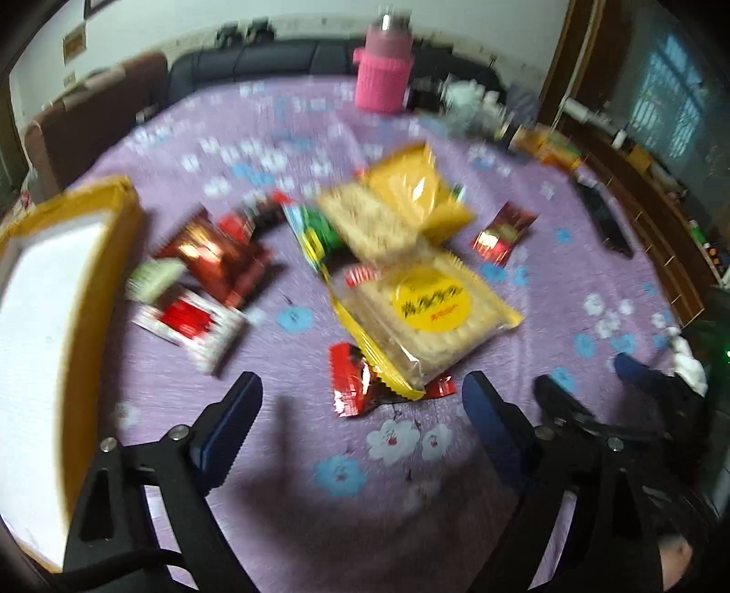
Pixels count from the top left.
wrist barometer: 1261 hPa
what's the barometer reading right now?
1261 hPa

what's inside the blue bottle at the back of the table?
the bottle there is pink, and its contents aren't visible

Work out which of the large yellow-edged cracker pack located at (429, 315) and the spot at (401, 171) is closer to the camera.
the large yellow-edged cracker pack located at (429, 315)

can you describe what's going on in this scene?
a two-fingered gripper is reaching over a table with a purple floral cloth, where a bunch of wrapped snacks are piled up and scattered around. there's a yellow-rimmed white container on the left, and a pink bottle and some clutter toward the back.

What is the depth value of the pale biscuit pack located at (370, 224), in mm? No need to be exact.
158 millimetres

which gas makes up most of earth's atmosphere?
nitrogen

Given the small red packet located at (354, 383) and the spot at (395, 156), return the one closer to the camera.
the small red packet located at (354, 383)

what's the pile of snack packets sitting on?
a purple flowery tablecloth

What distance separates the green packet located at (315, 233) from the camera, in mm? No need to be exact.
166 millimetres

